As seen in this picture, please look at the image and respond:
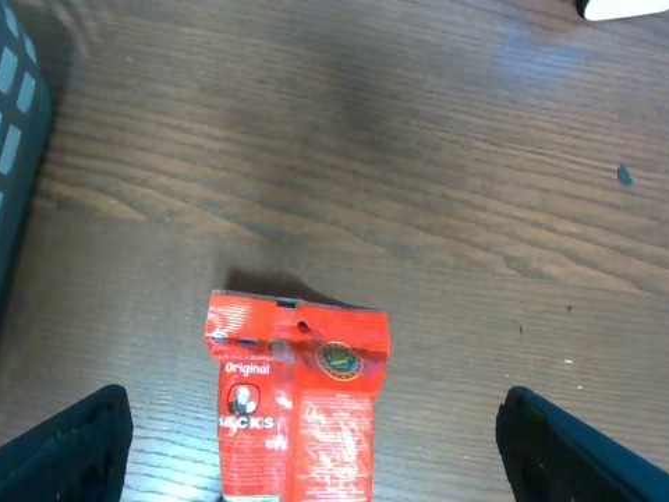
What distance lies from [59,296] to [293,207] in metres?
0.159

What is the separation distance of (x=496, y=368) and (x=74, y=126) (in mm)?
323

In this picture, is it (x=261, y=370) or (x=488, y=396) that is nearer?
(x=261, y=370)

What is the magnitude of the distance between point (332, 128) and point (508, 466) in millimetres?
257

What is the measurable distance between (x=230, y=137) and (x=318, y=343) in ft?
0.493

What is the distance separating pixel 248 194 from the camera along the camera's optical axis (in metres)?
0.299

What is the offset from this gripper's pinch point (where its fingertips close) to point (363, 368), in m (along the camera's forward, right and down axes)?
(0.168, 0.022, 0.034)

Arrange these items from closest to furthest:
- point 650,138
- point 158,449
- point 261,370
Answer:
point 261,370, point 158,449, point 650,138

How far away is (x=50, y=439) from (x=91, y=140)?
0.271 m

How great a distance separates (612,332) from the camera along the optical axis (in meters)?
0.316

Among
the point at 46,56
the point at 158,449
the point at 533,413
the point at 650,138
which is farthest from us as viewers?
the point at 650,138

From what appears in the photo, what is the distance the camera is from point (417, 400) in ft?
0.958

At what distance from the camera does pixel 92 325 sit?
0.274 meters

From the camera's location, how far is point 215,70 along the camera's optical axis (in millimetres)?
310

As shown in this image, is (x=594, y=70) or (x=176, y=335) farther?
(x=594, y=70)

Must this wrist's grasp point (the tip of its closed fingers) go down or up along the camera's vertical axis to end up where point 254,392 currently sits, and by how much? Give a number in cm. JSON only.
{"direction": "down", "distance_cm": 4.2}

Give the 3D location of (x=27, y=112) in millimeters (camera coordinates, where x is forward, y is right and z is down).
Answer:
(256, -182, -82)

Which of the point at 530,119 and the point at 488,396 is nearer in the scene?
the point at 488,396

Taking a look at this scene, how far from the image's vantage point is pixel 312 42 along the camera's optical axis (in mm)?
322

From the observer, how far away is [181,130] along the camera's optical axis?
300 mm

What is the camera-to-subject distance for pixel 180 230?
0.290 m

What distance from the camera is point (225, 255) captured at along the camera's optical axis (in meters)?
0.291

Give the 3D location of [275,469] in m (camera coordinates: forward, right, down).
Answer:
(0.237, -0.032, 0.115)

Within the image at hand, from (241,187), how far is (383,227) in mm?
99

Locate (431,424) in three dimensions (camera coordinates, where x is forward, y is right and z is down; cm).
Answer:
(29.1, 6.1, 11.1)

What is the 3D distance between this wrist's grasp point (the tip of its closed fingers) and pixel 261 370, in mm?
156

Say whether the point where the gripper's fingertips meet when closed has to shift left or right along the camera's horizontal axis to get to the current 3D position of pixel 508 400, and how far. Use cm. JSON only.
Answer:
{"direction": "right", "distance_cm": 4.1}
